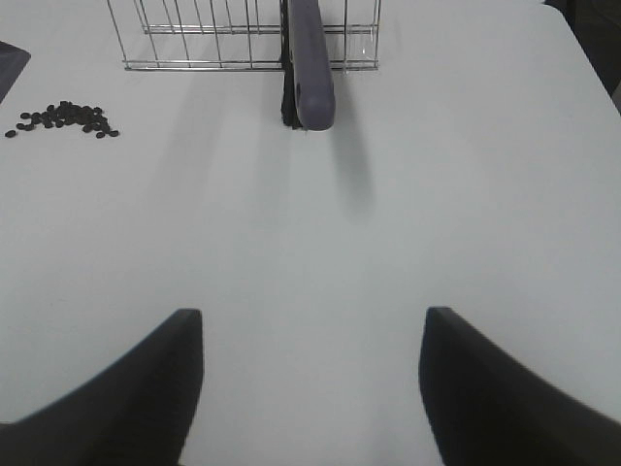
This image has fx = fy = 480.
the brush handle at (315, 104) alignment move from the gripper axis ... right by 8 millimetres / up by 24 millimetres
the brush handle at (315, 104) depth value ... 338 millimetres
